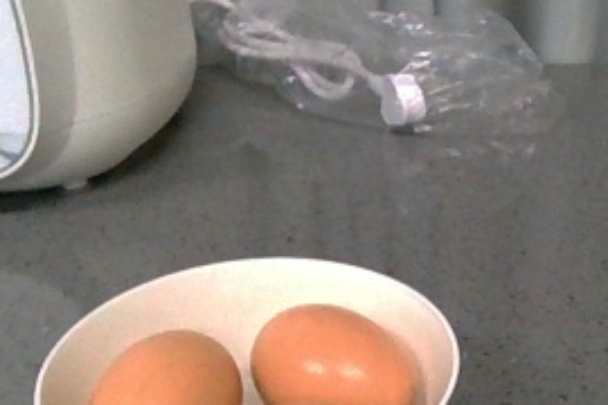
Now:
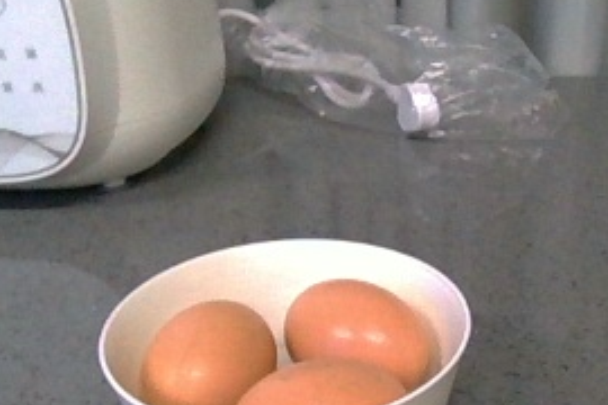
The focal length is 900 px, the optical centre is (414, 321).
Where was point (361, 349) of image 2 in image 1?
[336, 389]
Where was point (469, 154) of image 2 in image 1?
[457, 149]
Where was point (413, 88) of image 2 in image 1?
[397, 79]
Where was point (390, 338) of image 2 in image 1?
[369, 375]
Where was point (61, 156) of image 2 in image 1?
[13, 158]
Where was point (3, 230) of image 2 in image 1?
out of view
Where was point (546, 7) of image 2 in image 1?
out of view
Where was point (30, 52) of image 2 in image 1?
out of view
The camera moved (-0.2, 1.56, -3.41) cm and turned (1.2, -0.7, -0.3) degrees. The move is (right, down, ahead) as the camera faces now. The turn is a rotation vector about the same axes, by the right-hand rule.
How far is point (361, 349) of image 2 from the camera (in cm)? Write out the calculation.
In image 1: (336, 389)
Lens distortion: small
With the camera's turn undone = (336, 389) rotated by (-1.2, 0.7, 0.3) degrees = (347, 408)
Disparity in y = 408 - 349 = 59 px
Pixels from centre = 408 - 321 = 87 px
Depth = (focal length × move down - pixels from centre × move ahead) / disparity = (900 × 1.56 - 87 × (-3.41)) / 59 = (1404 - (-296.67)) / 59 = 1700.67 / 59 = 28.8 cm
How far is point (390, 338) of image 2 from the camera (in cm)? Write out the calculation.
In image 1: (369, 375)
Lens distortion: small
With the camera's turn undone = (369, 375) rotated by (-1.2, 0.7, 0.3) degrees = (380, 394)
Disparity in y = 394 - 338 = 56 px
Pixels from centre = 394 - 321 = 73 px
Depth = (focal length × move down - pixels from centre × move ahead) / disparity = (900 × 1.56 - 73 × (-3.41)) / 56 = (1404 - (-248.93)) / 56 = 1652.93 / 56 = 29.5 cm
